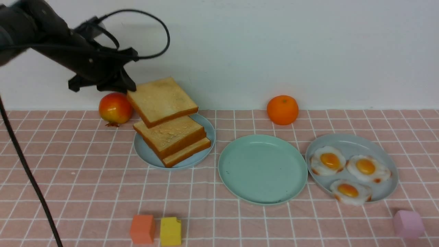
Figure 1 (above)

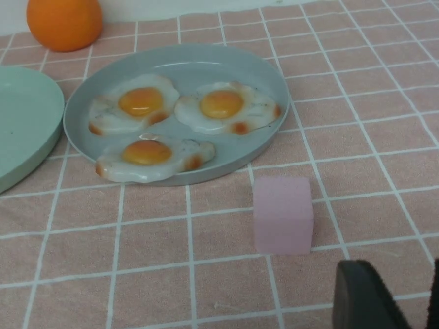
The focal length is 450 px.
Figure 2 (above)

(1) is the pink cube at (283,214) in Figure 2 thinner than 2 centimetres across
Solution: no
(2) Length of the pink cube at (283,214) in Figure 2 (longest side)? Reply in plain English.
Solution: Probably 4.7 centimetres.
